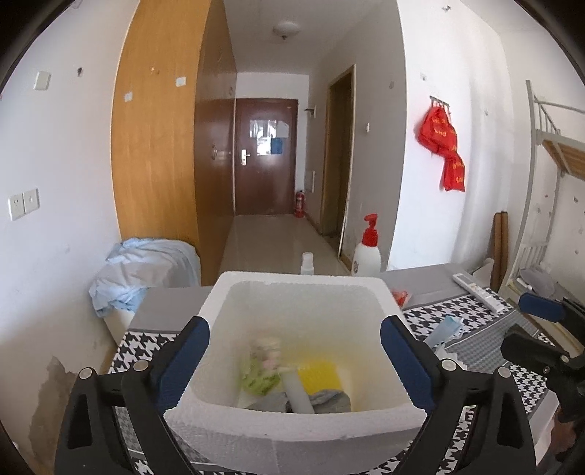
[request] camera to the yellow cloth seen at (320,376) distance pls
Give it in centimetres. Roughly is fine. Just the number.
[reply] 26
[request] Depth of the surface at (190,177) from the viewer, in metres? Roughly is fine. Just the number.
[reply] 1.15
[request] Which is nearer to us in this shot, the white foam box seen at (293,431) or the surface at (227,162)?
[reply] white foam box seen at (293,431)
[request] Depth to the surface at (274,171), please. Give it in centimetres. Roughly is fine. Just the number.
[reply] 360
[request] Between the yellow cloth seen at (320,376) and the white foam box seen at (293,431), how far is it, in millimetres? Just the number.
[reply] 190
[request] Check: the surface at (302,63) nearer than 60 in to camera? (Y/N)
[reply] N.
